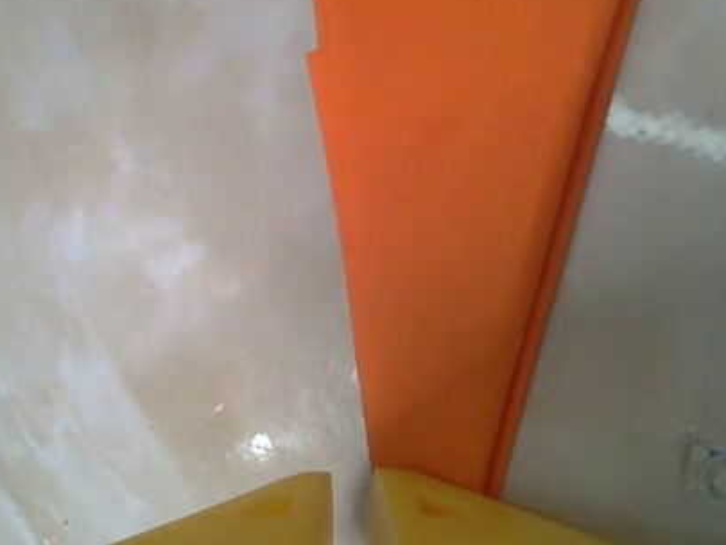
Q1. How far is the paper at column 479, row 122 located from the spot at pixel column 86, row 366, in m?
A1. 0.090 m.

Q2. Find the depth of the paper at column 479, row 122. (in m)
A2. 0.078 m.

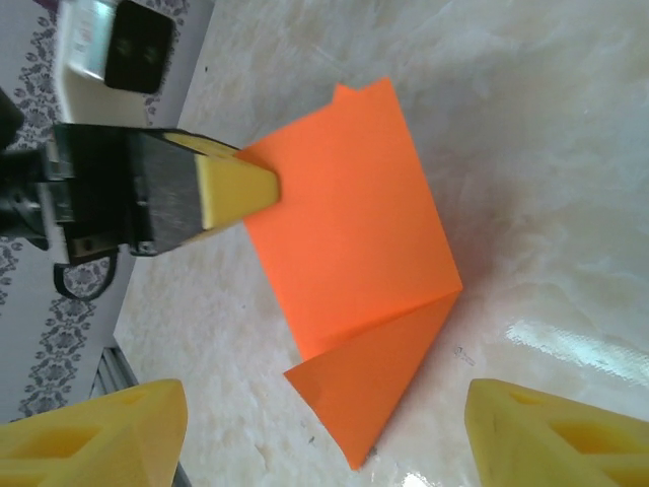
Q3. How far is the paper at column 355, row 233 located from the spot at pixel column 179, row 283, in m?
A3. 0.395 m.

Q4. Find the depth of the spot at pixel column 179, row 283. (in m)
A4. 0.514 m.

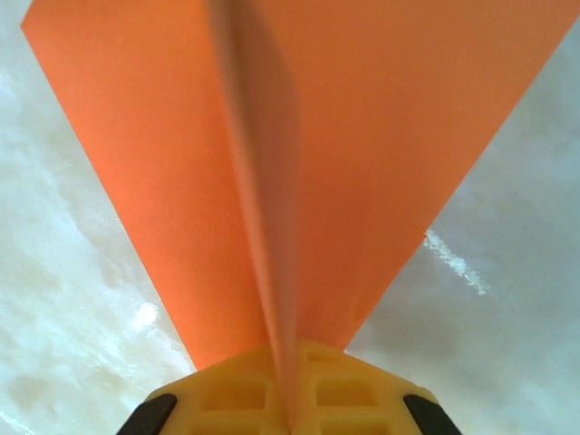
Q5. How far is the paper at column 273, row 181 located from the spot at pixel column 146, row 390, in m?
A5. 0.077 m.

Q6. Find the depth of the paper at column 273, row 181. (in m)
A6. 0.087 m.

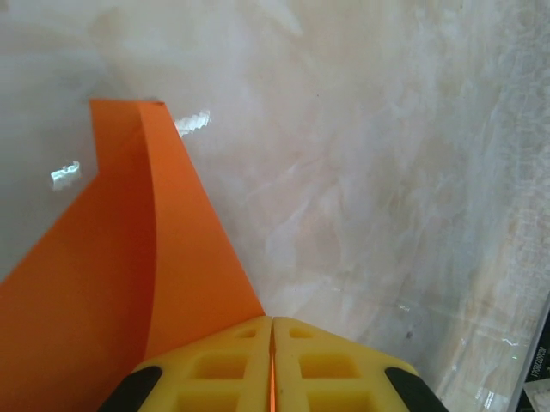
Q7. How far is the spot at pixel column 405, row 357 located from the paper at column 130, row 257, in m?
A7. 0.145 m.

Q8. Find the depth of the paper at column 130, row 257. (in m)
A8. 0.068 m.

